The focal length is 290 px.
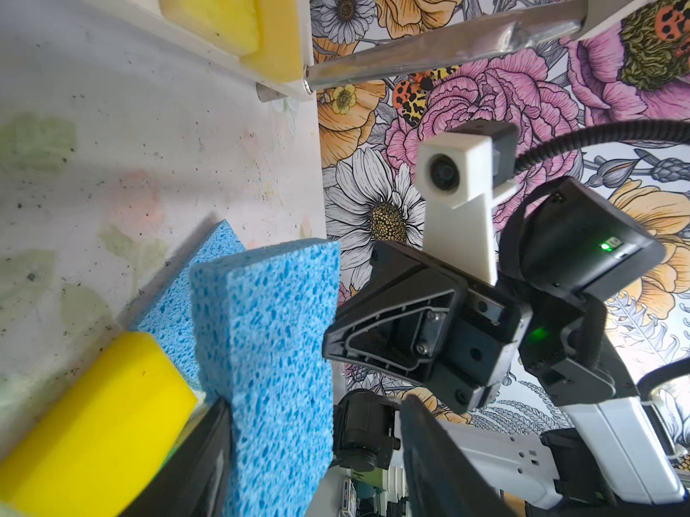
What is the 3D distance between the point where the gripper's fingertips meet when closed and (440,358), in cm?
10.8

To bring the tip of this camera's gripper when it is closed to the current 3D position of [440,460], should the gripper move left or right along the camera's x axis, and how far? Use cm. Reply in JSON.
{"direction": "right", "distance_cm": 3.0}

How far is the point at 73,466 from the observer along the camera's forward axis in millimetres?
132

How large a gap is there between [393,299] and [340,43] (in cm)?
67.5

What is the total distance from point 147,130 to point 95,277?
10.5 centimetres

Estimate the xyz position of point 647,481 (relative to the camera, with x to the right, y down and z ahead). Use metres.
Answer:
(0.272, 0.189, 0.294)

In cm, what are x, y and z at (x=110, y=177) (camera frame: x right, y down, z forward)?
(-15.2, -4.9, 17.4)

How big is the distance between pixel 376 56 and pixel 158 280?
29.9 cm

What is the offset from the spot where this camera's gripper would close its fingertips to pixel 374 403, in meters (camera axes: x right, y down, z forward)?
(0.046, 0.141, 0.319)

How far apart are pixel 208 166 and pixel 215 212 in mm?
41

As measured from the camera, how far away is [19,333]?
5.13 inches

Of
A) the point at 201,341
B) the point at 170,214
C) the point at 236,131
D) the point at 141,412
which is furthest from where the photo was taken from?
the point at 236,131

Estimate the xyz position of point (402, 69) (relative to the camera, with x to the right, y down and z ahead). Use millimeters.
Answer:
(61, -193, 317)

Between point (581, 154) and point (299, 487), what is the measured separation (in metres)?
0.714

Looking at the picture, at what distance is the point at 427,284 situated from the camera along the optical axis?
0.545 ft

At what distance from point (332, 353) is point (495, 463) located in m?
0.365

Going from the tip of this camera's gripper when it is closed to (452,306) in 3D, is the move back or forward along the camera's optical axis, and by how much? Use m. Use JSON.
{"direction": "forward", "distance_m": 0.070}

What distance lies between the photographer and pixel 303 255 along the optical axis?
11.4 cm

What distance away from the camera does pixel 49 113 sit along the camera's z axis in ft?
0.464

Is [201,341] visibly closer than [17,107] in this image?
Yes

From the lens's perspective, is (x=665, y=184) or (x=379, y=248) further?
(x=665, y=184)

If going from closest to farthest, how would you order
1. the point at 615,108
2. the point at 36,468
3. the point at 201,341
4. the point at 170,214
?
the point at 201,341, the point at 36,468, the point at 170,214, the point at 615,108

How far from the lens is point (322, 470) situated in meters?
0.142

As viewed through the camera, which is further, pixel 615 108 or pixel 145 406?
pixel 615 108

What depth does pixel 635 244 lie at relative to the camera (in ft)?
0.644

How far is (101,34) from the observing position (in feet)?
0.551

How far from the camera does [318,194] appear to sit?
59.1 centimetres
